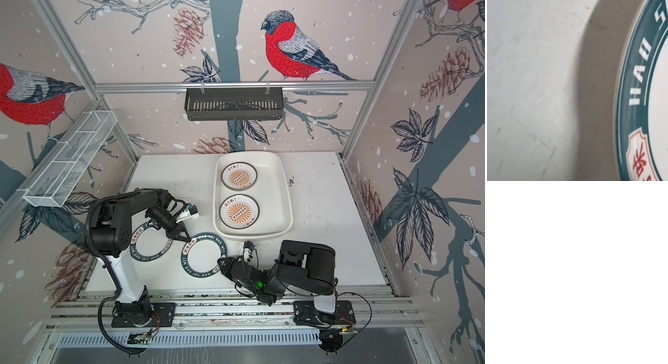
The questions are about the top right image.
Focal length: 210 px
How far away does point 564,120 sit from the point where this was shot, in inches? 3.8
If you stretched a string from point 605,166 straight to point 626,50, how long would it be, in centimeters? 5.6
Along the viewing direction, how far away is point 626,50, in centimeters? 8.6
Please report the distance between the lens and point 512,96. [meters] 0.088
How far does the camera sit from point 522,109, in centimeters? 9.0
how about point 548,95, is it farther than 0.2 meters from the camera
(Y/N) N
